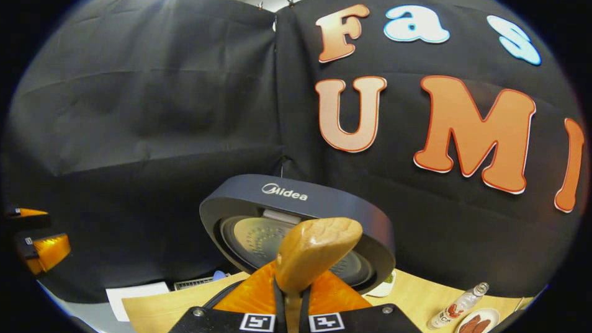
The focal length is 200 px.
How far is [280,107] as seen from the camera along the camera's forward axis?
1.066 metres

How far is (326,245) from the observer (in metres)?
0.081

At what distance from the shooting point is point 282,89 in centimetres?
103.7

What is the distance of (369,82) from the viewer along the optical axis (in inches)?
25.59

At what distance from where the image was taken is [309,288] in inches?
3.69

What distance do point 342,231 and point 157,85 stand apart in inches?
33.70

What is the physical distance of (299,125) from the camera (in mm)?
1031

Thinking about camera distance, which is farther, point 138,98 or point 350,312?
point 138,98

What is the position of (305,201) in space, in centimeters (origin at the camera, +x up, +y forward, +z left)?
(-2.9, 14.7, -0.7)

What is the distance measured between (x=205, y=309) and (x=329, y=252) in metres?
0.065

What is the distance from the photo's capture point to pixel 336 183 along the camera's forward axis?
2.857 feet

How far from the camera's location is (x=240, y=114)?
2.959 ft

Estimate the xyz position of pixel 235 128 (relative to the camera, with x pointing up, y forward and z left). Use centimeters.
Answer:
(20.0, 88.3, 27.9)

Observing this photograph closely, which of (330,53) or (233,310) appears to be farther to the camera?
(330,53)

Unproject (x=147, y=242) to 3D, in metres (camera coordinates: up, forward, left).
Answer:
(-0.338, 0.576, 0.589)

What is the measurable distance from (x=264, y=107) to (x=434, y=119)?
2.666 ft

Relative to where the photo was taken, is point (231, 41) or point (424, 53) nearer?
point (424, 53)

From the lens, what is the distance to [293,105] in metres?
1.019

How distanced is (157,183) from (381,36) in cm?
104.8

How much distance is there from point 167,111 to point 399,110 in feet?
2.774

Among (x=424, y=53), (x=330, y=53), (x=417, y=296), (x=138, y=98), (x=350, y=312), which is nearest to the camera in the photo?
(x=350, y=312)

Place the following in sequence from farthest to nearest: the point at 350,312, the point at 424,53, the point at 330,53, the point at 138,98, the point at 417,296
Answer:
the point at 330,53 → the point at 138,98 → the point at 424,53 → the point at 417,296 → the point at 350,312

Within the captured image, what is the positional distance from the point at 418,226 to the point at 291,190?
63.3 cm
